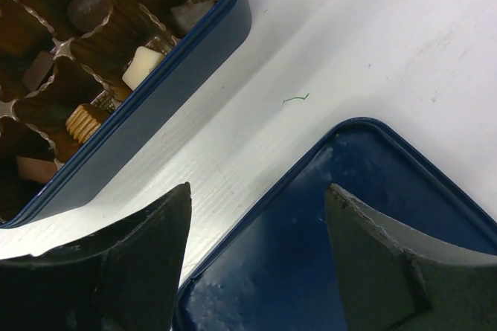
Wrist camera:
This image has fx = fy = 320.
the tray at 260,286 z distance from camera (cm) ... 21
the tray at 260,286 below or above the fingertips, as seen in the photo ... below
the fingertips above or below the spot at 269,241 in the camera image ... above
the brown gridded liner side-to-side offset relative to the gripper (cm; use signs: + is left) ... 13
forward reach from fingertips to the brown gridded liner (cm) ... 4
